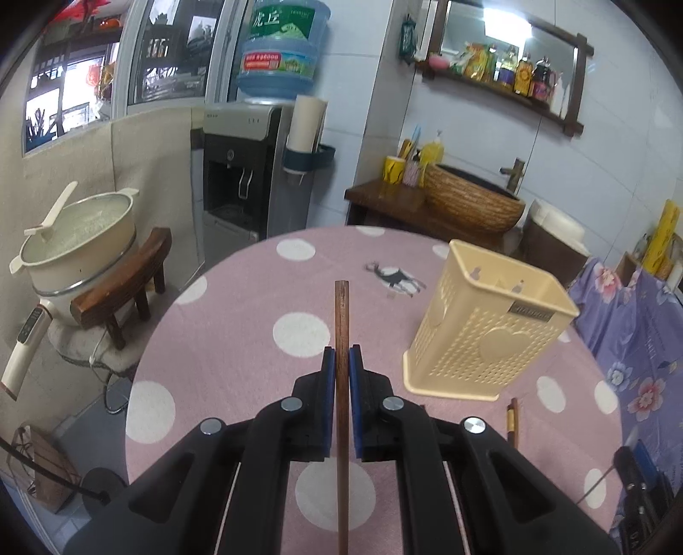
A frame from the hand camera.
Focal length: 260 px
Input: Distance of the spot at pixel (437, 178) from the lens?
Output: about 74.4 cm
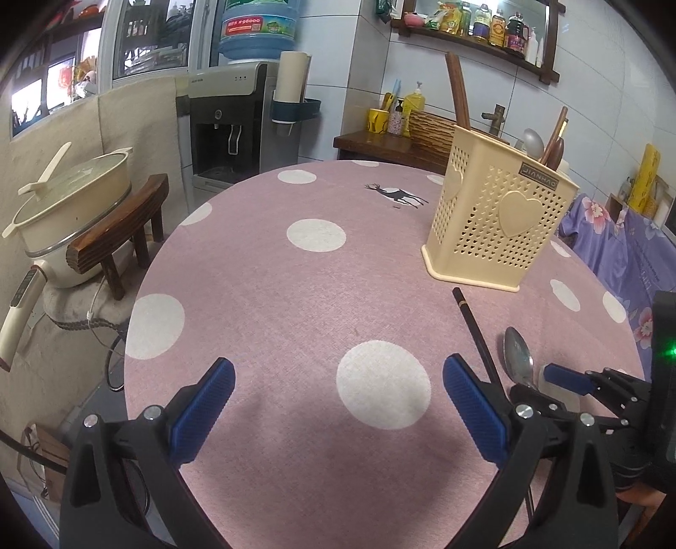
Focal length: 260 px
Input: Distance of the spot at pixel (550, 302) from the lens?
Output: about 26.7 cm
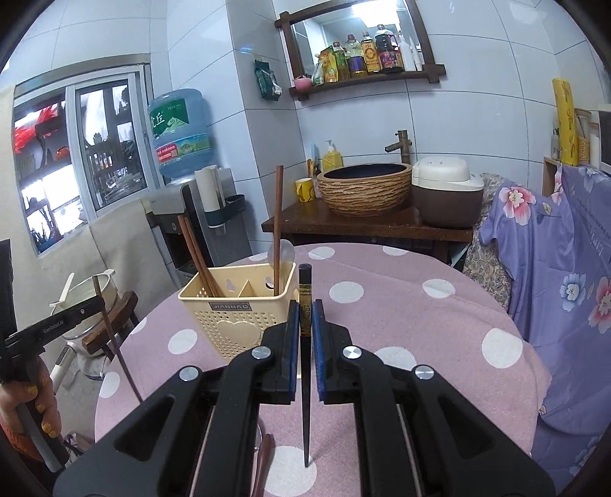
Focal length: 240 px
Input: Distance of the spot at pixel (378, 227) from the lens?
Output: about 72.9 cm
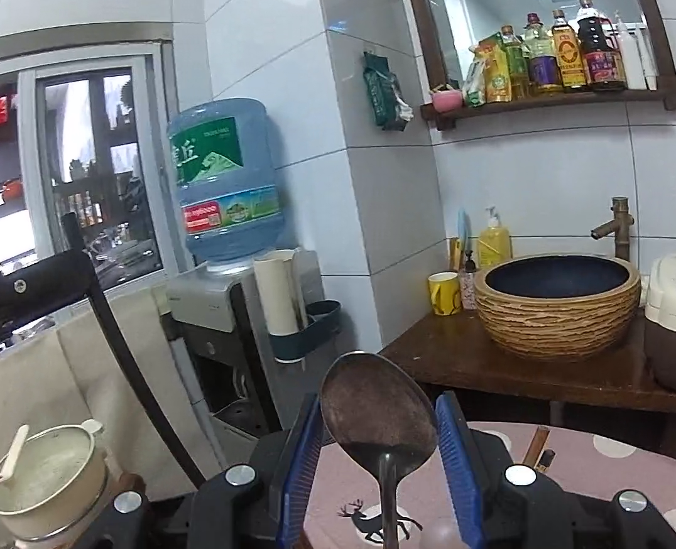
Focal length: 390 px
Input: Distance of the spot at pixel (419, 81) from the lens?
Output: about 108.3 cm
